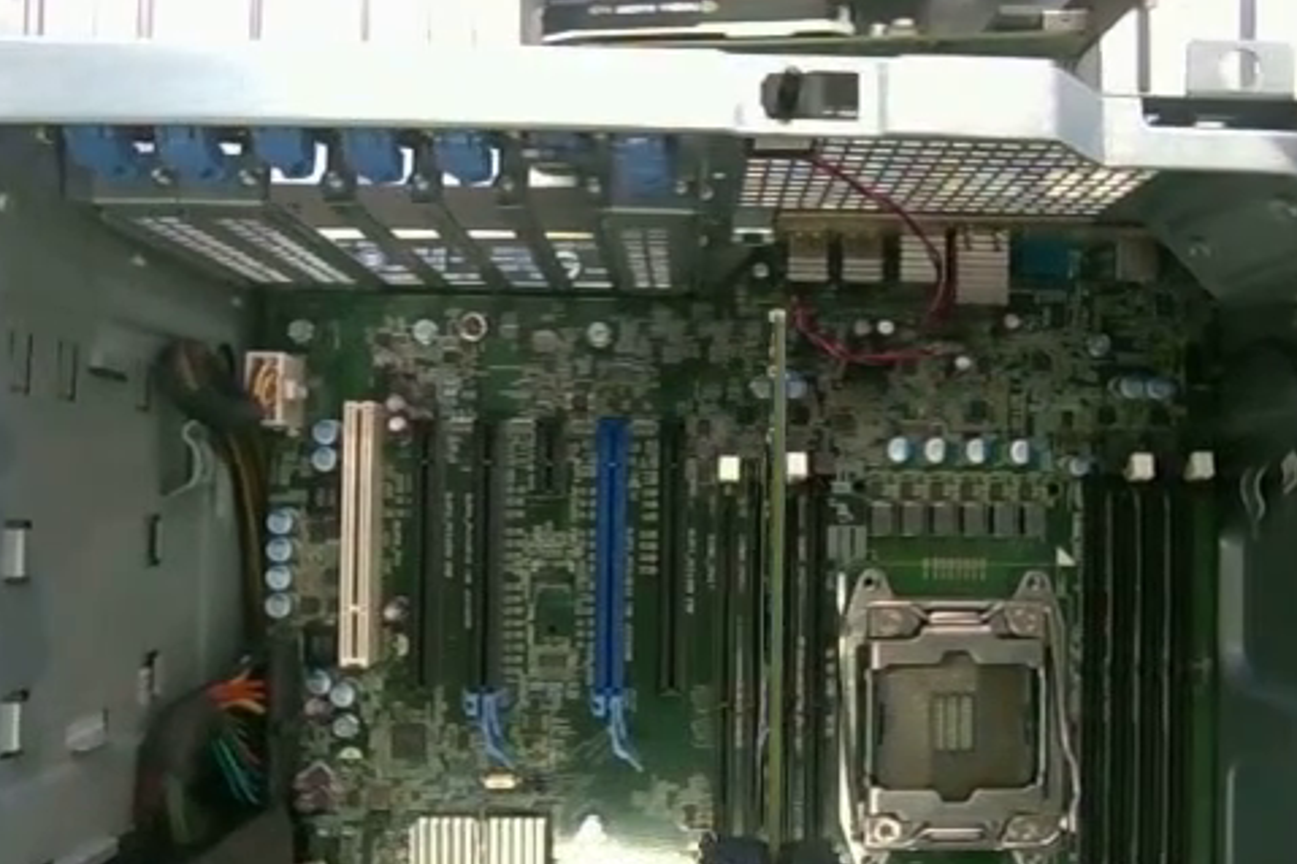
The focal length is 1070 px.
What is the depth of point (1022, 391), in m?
0.363
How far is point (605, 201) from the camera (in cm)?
25.1
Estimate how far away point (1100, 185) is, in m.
0.298
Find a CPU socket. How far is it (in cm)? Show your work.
Position in the image: (957, 754)
Edges: (957, 602), (957, 849)
Apparent size = 849 - 602 = 247 px
Physical size: about 8.2 cm
Distance from the camera = focal length * physical size / apparent size = 1070 * 8.2 / 247 = 35.5 cm
